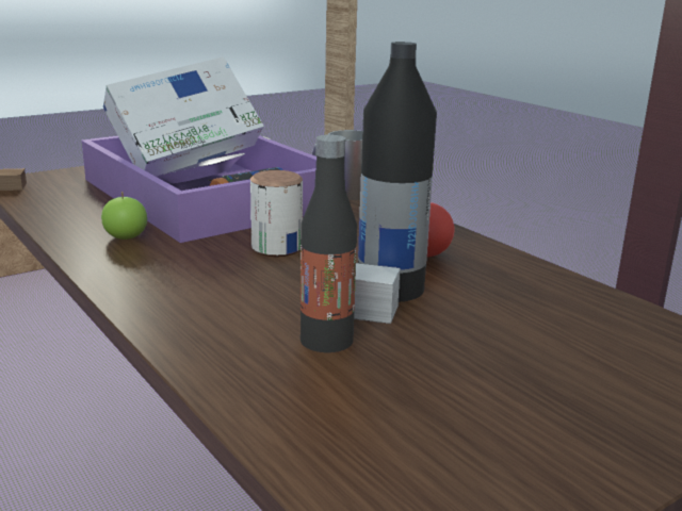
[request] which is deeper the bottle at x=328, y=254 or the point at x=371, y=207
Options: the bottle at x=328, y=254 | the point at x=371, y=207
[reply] the point at x=371, y=207
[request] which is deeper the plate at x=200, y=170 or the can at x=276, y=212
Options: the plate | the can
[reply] the plate
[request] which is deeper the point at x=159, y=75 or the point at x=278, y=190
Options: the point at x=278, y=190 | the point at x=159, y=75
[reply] the point at x=159, y=75
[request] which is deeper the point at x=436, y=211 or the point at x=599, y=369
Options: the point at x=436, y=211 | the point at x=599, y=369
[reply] the point at x=436, y=211
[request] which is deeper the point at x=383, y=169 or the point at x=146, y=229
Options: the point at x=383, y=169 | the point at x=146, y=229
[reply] the point at x=146, y=229
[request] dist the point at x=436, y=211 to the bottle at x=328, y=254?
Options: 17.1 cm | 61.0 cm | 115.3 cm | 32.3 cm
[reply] 32.3 cm
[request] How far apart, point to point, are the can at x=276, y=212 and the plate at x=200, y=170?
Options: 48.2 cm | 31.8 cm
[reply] 31.8 cm
